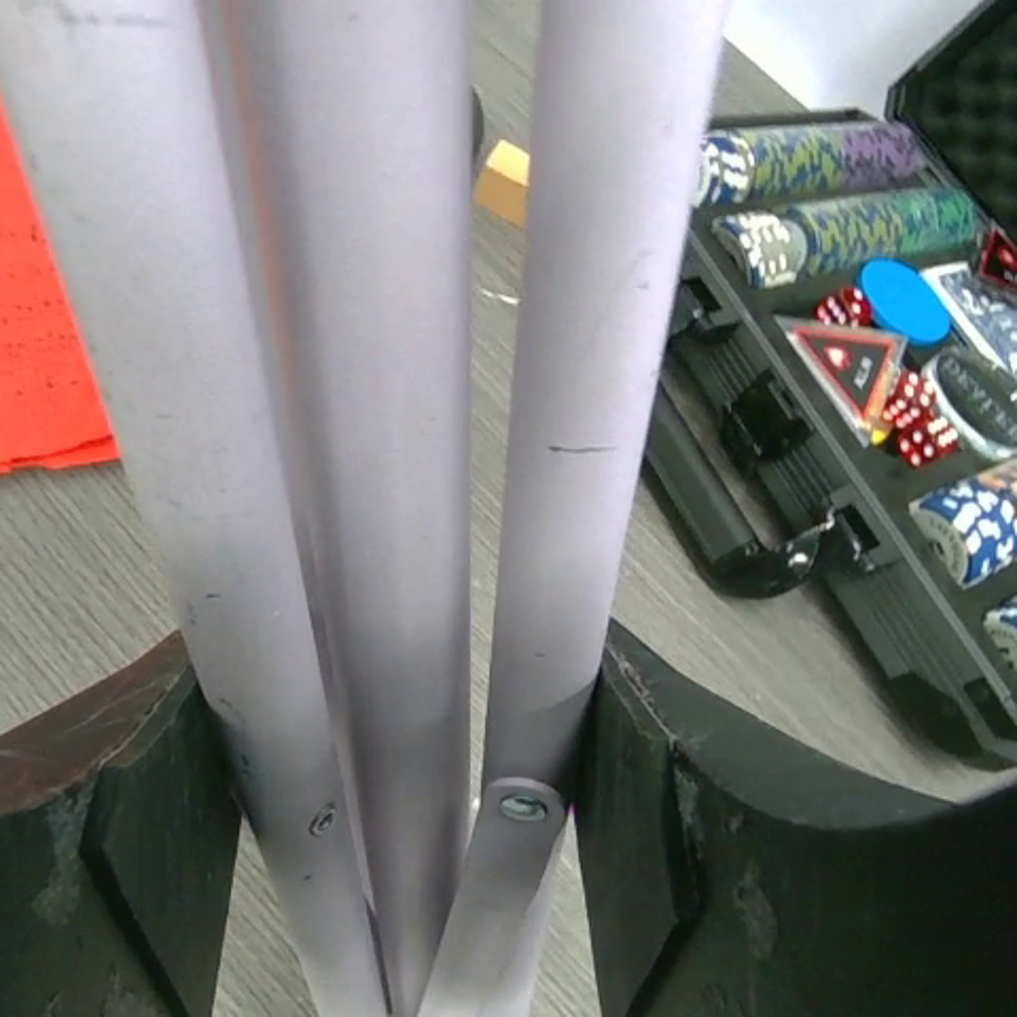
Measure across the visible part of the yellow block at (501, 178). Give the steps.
Physical size ~ 3.6 cm
Edge pixels: (498, 217), (505, 143)
Size in the image = sqrt((505 - 498)**2 + (217 - 143)**2) = 74 px
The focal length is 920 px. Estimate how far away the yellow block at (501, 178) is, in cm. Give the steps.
Distance from the camera = focal length * physical size / size in the image = 920 * 3.6 / 74 = 44.8 cm
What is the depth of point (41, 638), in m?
0.306
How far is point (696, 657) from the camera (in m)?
0.379
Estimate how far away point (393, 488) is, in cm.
9.1
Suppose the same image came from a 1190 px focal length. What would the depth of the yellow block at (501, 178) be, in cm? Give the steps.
Distance from the camera = focal length * physical size / size in the image = 1190 * 3.6 / 74 = 57.9 cm
